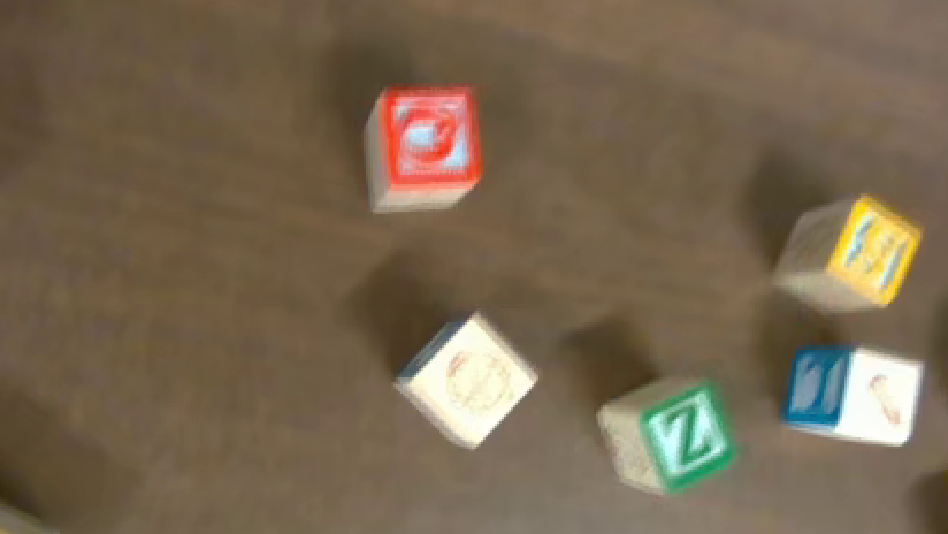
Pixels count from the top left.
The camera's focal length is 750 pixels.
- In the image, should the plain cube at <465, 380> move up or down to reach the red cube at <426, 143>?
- Up.
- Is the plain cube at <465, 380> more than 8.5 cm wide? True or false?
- False.
